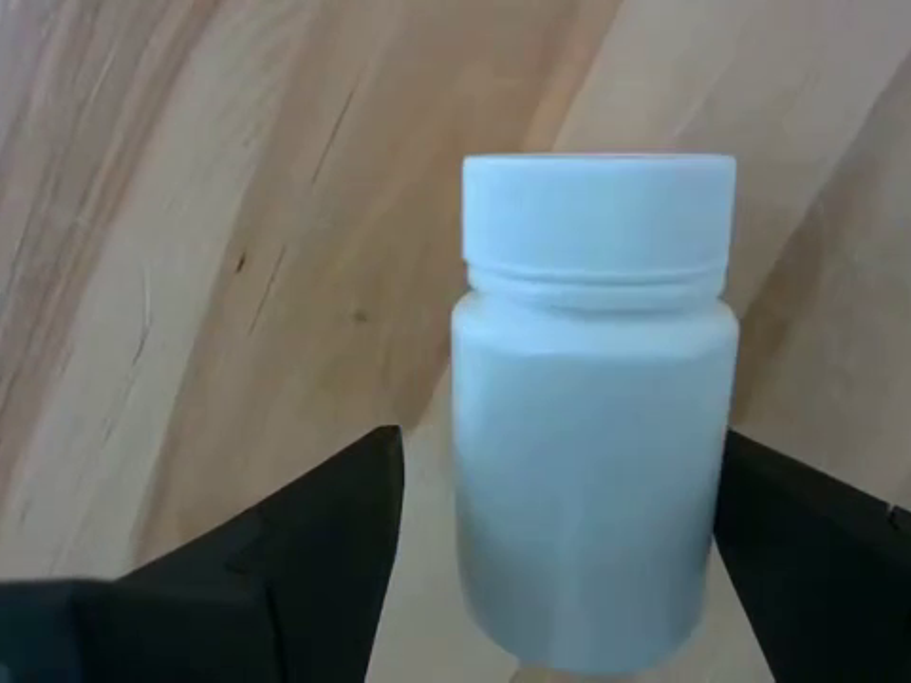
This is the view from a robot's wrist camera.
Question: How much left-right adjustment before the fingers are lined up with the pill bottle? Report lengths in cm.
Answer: right 0.2

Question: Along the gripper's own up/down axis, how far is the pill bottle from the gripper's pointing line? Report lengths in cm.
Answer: up 2.2

